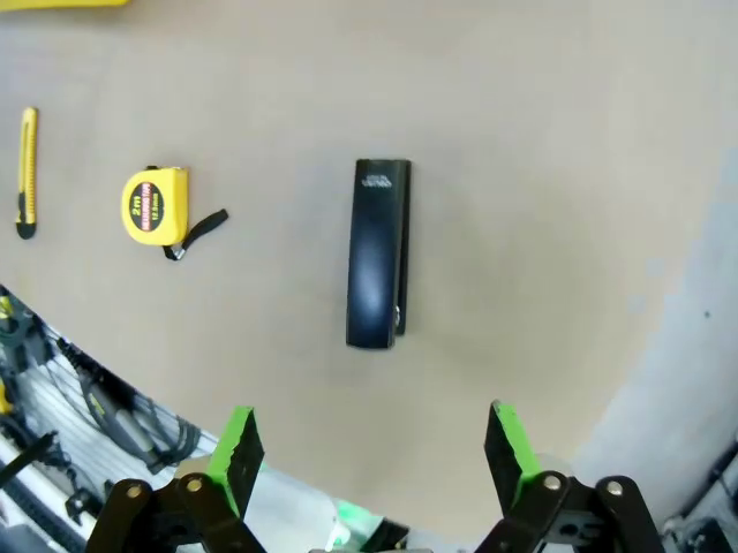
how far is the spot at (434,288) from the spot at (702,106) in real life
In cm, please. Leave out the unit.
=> 24.6
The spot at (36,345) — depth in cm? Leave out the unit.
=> 57.9
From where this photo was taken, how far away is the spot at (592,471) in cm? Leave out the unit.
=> 126.7
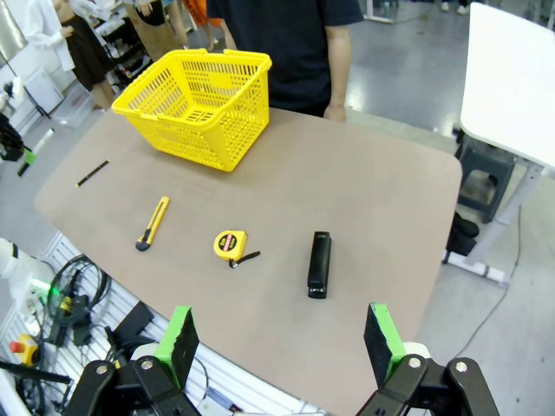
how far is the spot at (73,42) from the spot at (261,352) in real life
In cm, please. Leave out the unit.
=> 229.3
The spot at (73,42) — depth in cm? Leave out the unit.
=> 161.4
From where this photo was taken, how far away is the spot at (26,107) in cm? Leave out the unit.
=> 295.7
